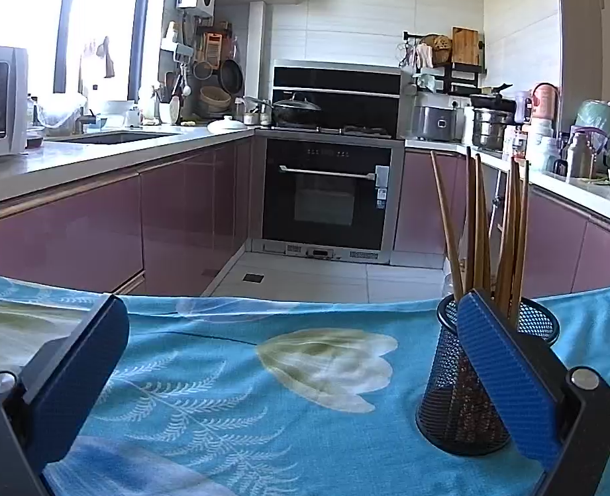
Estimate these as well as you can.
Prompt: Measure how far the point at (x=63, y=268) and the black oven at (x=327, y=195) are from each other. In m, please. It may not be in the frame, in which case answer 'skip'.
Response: They're about 1.89 meters apart.

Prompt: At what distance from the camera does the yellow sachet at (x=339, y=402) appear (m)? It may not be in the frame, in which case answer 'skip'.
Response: skip

